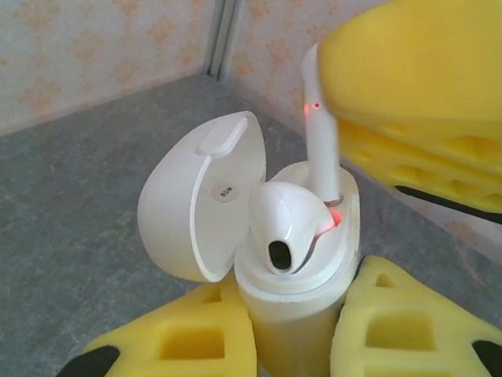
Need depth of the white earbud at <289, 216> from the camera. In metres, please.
about 0.072 m
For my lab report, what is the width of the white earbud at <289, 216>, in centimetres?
about 1.3 cm
